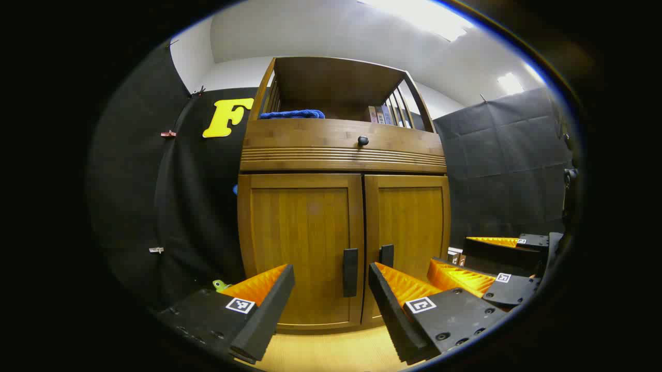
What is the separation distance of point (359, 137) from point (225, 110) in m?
0.890

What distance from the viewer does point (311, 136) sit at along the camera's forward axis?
0.370 metres

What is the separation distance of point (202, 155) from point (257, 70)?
1123mm

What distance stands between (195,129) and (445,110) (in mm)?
2947

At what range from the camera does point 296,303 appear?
12.49 inches

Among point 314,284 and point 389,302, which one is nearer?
point 389,302

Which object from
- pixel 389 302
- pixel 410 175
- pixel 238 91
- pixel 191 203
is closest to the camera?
pixel 389 302

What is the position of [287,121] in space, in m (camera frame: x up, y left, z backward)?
(0.189, 0.102, -0.371)

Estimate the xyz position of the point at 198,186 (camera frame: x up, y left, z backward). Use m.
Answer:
(0.009, 0.661, -0.654)

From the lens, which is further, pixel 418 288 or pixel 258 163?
pixel 258 163

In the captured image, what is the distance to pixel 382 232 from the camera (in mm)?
369

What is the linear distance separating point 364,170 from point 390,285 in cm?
30.8

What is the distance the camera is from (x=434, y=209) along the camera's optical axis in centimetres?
39.9

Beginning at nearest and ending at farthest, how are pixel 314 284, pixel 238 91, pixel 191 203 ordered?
pixel 314 284 → pixel 191 203 → pixel 238 91

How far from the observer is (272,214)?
1.100 feet

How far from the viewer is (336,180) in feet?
1.183

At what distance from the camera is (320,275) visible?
336mm

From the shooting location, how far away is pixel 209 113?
28.09 inches

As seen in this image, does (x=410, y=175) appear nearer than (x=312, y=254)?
No

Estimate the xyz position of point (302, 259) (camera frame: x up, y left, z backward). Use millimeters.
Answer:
(-179, 58, -335)

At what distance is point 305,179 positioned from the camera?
0.351 metres

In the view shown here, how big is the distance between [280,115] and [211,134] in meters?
0.600

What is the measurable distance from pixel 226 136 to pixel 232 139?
1.98 inches
